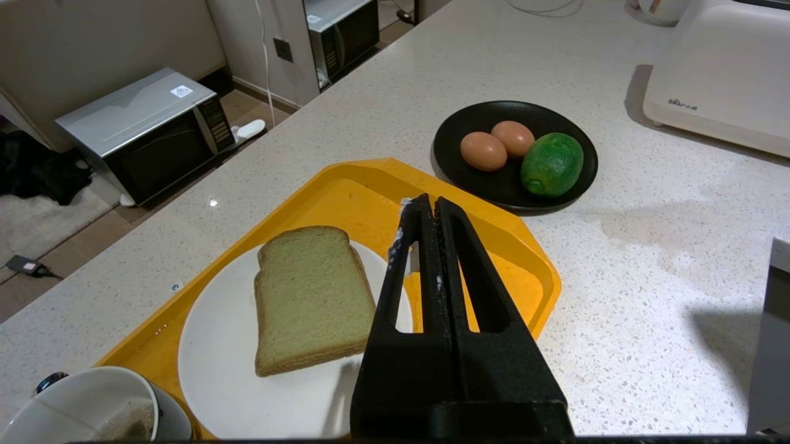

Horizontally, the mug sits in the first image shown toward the left.
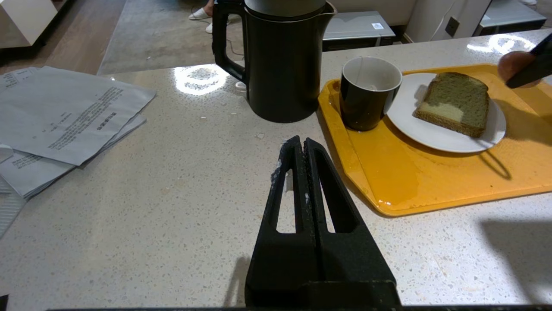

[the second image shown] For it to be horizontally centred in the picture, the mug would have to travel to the left.
